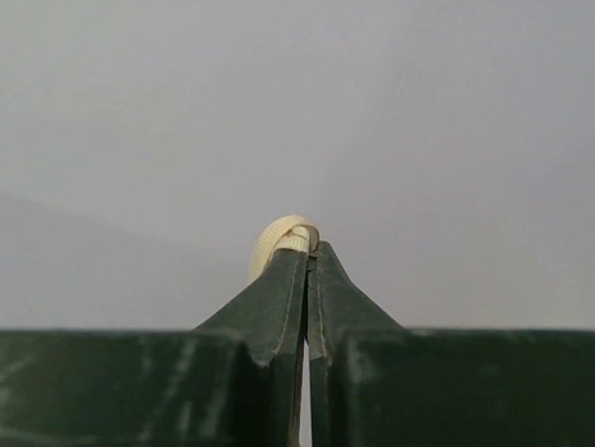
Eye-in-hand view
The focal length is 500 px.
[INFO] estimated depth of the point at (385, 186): 63 cm
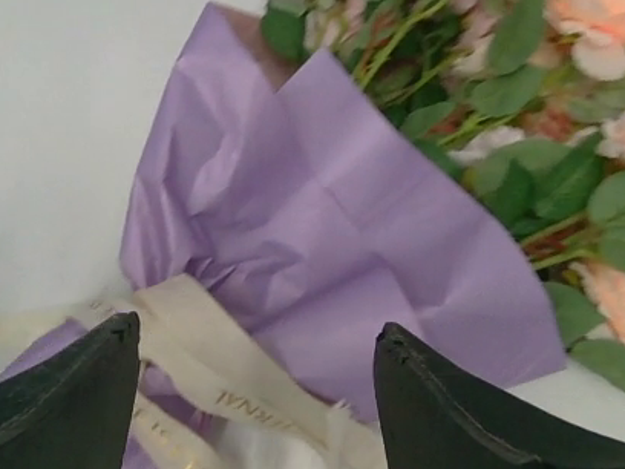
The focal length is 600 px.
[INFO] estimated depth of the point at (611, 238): 30 cm
